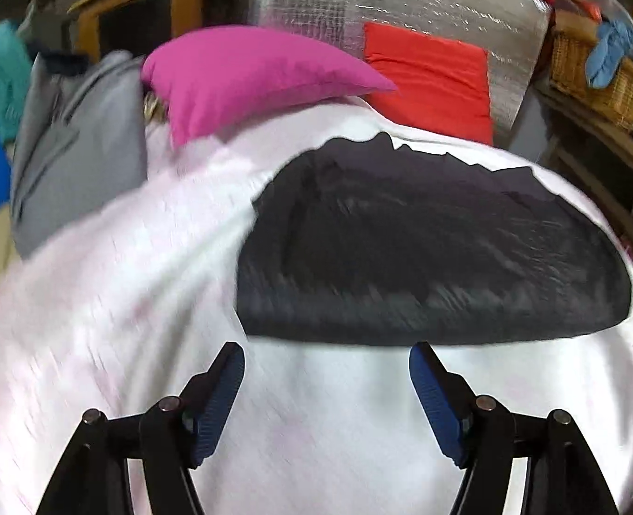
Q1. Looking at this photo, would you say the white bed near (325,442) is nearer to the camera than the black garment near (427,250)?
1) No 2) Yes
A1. 2

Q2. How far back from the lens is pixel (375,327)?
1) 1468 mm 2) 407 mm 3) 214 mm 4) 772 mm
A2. 3

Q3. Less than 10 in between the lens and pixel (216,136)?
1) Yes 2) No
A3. 2

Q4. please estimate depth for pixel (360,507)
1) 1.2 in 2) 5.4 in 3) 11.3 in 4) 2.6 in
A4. 2

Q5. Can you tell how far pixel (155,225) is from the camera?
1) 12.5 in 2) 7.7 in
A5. 1

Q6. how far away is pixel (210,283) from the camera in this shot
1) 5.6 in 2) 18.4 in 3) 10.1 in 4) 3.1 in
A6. 3

